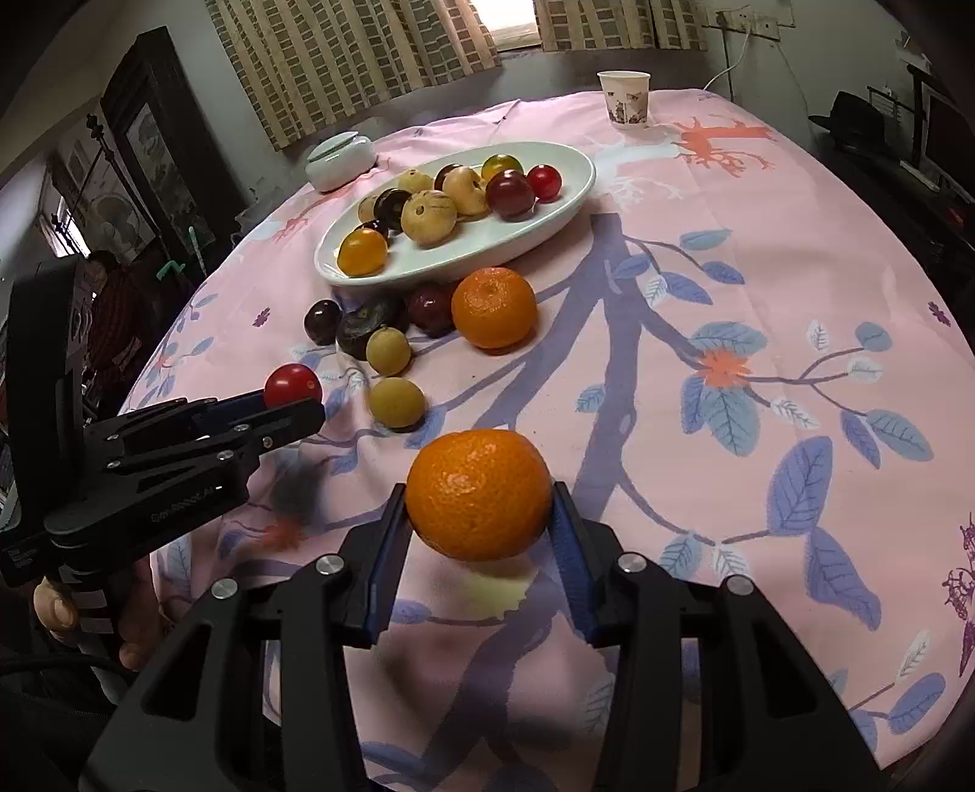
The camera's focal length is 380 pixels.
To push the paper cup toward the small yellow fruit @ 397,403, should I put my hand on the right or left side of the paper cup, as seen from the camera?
right

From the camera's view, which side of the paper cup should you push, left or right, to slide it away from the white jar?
left

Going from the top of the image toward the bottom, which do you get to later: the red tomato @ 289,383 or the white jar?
the red tomato

